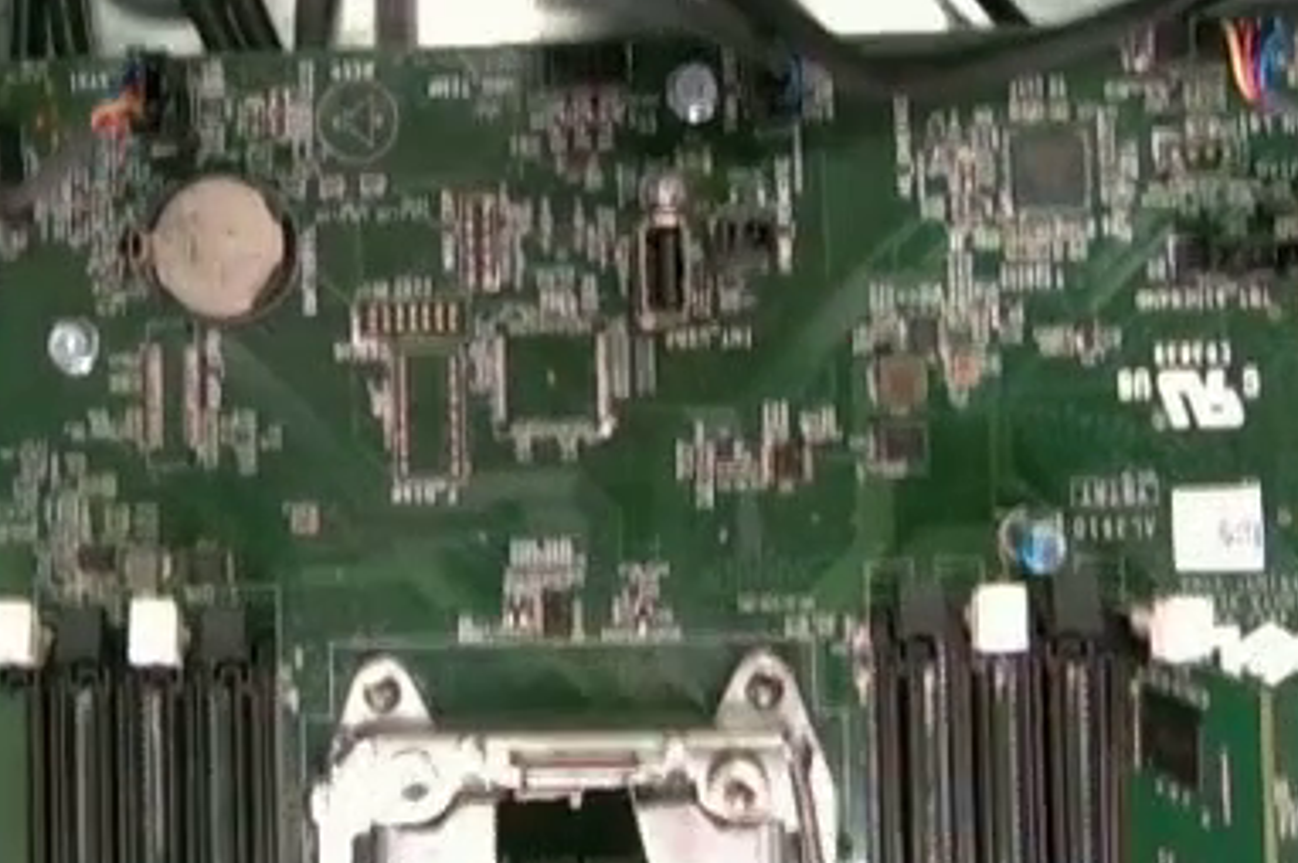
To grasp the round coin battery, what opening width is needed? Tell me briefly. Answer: Around 0.9 in, I'd say.
